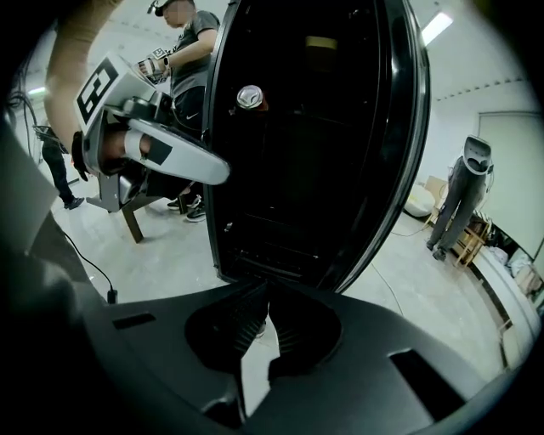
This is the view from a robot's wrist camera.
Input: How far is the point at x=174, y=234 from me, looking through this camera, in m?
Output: 0.703 meters, roughly.
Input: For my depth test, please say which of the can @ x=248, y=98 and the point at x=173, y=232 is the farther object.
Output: The point at x=173, y=232 is further.
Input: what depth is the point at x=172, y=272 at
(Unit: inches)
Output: That's 19.3 inches.
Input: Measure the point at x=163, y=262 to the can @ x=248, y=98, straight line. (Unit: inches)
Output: Estimated: 30.1 inches.
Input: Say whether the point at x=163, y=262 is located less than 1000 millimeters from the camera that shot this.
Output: yes
